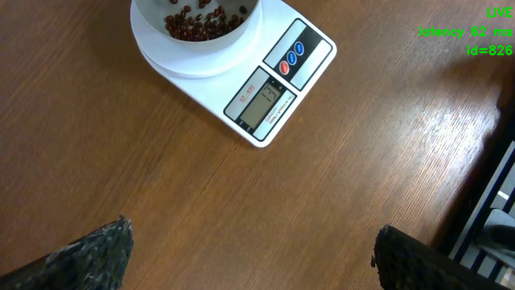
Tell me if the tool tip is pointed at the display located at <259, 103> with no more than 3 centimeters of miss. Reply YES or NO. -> YES
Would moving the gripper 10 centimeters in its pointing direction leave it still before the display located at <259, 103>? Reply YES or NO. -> YES
